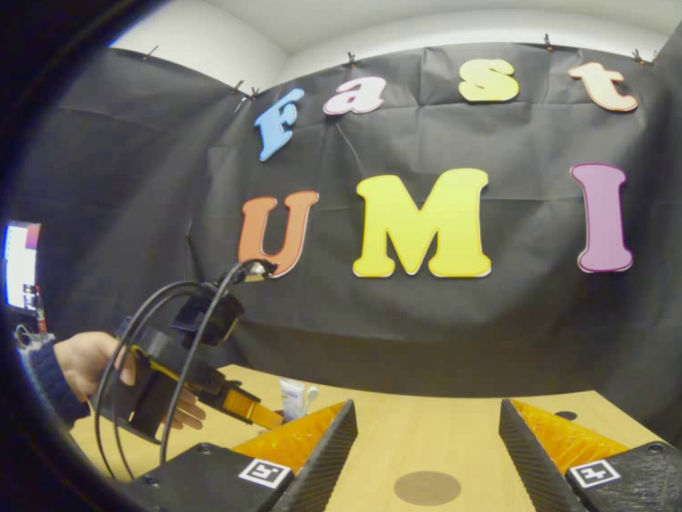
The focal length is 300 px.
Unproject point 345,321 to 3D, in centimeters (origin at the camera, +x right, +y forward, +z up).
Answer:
(0.7, 76.7, -19.8)

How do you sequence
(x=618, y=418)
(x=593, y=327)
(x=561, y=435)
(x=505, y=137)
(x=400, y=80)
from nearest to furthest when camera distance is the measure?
1. (x=561, y=435)
2. (x=618, y=418)
3. (x=593, y=327)
4. (x=505, y=137)
5. (x=400, y=80)

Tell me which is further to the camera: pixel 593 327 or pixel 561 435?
pixel 593 327

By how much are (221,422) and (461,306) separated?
2.148 feet

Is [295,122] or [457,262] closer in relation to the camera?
[457,262]

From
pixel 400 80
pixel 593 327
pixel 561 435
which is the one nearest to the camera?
pixel 561 435

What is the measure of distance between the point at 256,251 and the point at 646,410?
132.8cm

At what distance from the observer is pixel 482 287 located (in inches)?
23.78

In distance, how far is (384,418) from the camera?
0.55 metres

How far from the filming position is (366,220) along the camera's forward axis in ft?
2.60

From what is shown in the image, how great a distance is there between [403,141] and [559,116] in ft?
1.57

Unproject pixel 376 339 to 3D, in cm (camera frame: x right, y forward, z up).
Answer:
(8.4, 72.0, -24.5)

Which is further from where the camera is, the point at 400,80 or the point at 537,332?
the point at 400,80

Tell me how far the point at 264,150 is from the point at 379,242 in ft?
2.26

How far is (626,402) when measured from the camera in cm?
36.9

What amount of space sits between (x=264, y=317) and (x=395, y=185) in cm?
59.8

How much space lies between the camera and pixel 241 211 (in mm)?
1040

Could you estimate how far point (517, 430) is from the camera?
0.09 meters

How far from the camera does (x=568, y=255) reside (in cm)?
49.7

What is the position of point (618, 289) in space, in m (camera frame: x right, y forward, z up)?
(0.629, 0.432, -0.080)

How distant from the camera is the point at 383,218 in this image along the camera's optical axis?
76.5 centimetres

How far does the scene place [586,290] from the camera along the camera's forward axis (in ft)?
1.55

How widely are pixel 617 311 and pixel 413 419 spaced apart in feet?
1.89
